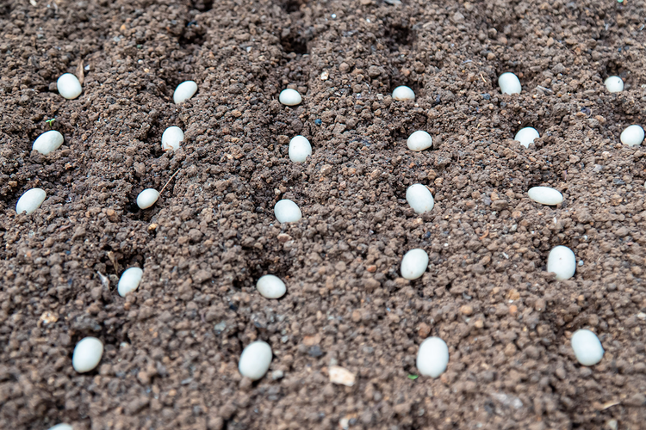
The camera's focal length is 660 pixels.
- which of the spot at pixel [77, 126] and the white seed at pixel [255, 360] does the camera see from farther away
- The spot at pixel [77, 126].
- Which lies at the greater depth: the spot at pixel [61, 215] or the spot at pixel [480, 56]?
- The spot at pixel [480, 56].
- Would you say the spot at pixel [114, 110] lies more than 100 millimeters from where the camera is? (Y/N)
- Y.
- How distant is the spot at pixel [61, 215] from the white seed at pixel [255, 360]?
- 85 millimeters.
